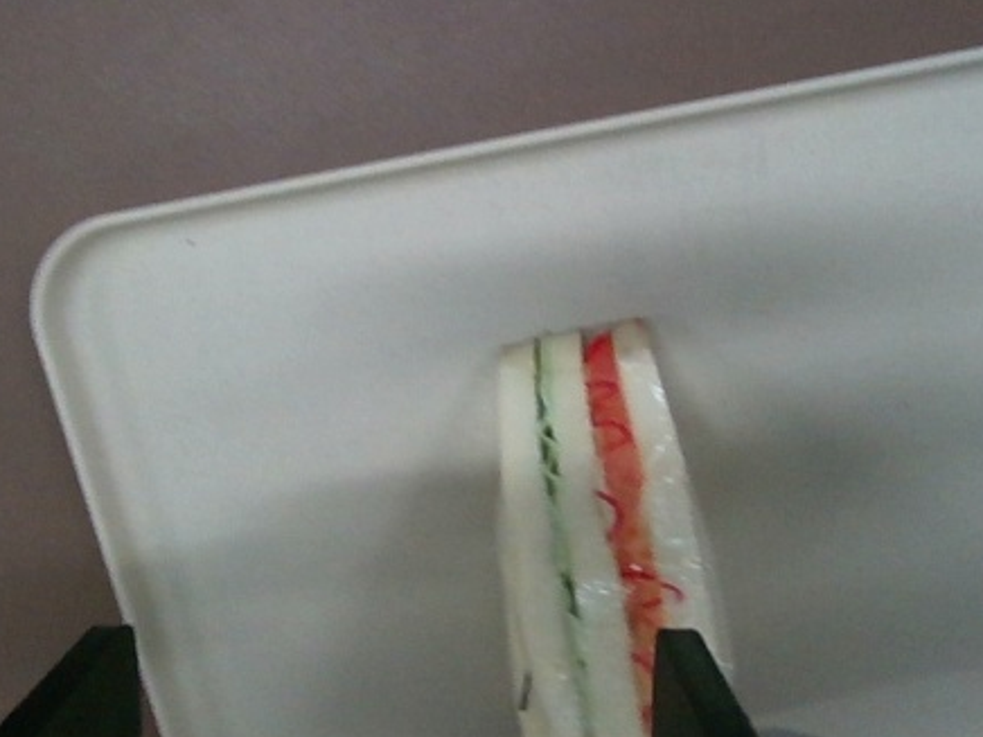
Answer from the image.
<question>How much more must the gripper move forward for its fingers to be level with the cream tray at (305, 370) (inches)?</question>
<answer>5.1</answer>
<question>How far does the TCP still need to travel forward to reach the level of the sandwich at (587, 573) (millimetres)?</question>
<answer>74</answer>
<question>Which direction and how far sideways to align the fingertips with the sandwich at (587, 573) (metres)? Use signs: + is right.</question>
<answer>+0.045</answer>
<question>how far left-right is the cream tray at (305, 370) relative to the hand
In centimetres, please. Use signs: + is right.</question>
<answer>-4.0</answer>
